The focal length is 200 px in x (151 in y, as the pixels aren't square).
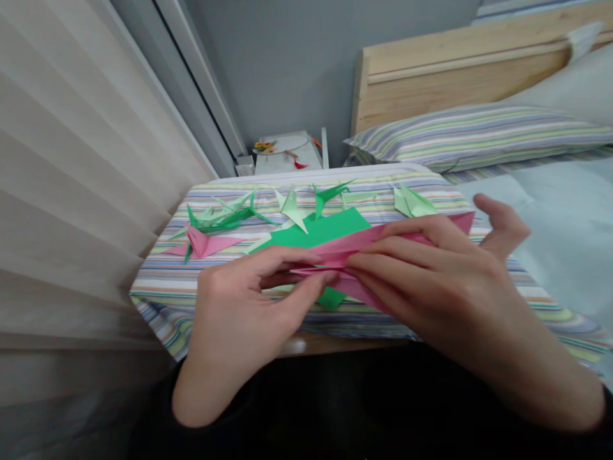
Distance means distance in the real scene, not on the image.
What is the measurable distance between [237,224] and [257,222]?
34 millimetres

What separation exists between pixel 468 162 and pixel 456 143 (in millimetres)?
105

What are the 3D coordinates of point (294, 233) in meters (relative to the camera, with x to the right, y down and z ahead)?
(-0.019, 0.008, 0.307)

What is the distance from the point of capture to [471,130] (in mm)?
641

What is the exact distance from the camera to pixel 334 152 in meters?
1.148

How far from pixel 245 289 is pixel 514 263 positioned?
0.299 metres

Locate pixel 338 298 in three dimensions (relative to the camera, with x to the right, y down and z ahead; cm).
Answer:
(3.3, 9.7, 21.8)

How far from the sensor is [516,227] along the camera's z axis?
0.458ft

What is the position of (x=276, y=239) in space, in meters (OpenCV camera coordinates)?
(-0.046, 0.020, 0.299)

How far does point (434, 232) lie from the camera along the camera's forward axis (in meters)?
0.138

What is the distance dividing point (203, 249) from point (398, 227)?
26.4 cm

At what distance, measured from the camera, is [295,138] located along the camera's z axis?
35.34 inches

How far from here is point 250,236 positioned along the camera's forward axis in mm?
308

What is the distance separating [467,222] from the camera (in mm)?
157

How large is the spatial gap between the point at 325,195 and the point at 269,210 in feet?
0.329

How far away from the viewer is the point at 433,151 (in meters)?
0.617

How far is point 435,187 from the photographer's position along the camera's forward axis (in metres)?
0.371
